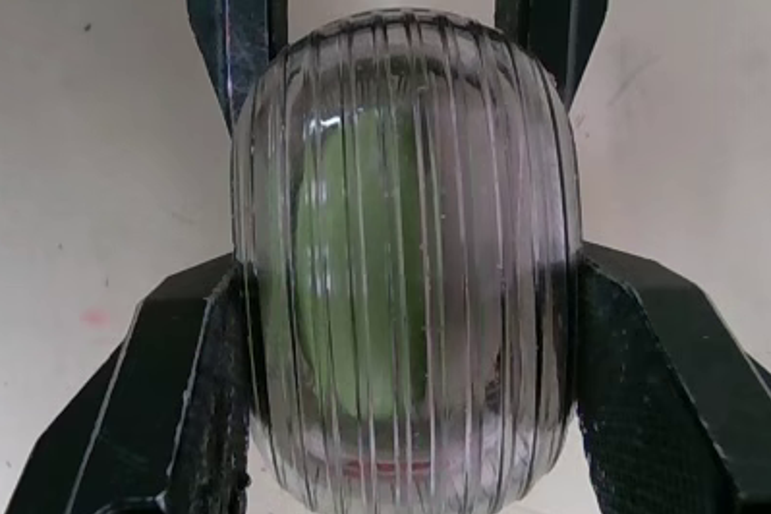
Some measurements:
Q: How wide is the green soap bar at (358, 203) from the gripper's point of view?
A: 1.5 cm.
